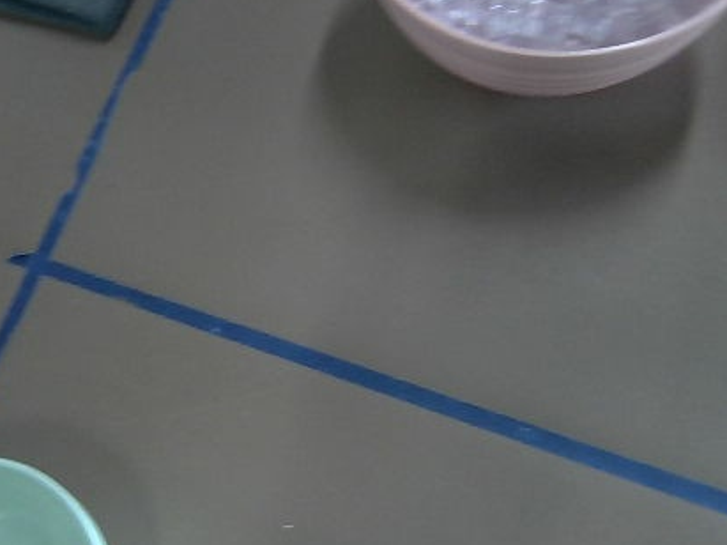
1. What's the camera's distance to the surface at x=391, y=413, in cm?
Approximately 40.9cm.
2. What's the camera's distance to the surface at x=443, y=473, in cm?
Approximately 39.7cm.
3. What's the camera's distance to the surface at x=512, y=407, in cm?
Approximately 40.6cm.
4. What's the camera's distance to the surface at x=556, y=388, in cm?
Approximately 40.7cm.
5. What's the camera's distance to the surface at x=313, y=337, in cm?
Approximately 42.4cm.
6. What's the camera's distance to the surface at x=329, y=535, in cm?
Approximately 39.1cm.
